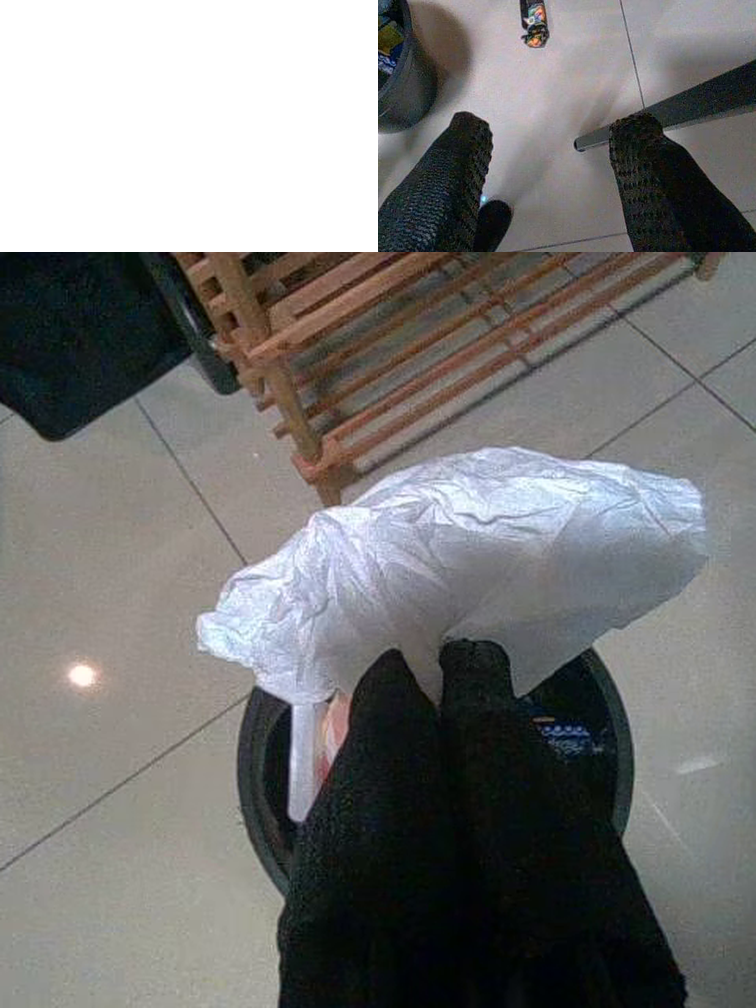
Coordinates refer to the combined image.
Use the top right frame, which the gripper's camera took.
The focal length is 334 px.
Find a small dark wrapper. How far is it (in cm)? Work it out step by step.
Pixel: (534, 16)
Opposite edges: (521, 19), (547, 17)
Span in the image = √((547 - 521)² + (19 - 17)²) = 26 px
Physical span ≈ 5.2 cm
Depth = focal length × physical span / span in the image = 334 × 5.2 / 26 = 66.8 cm
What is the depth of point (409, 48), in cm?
44.6
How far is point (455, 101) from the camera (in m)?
0.666
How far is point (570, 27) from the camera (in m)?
0.699
